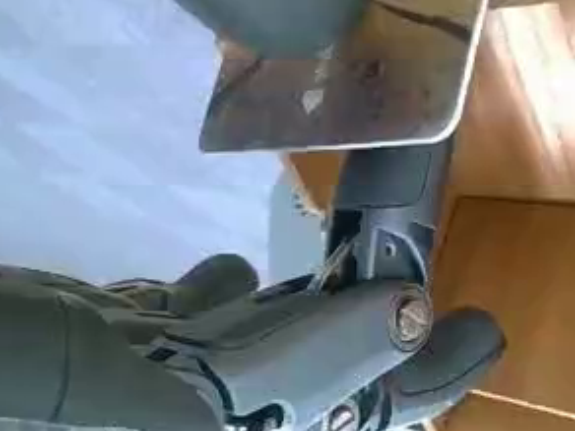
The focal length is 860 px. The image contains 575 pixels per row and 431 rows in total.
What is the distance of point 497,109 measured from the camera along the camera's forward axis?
0.202 meters

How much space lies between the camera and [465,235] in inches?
8.84

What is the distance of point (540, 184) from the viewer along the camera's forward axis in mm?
211

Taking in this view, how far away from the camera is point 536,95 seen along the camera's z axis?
19.2 centimetres

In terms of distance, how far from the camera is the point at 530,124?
0.200 m

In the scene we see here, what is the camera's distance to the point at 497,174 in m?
0.217
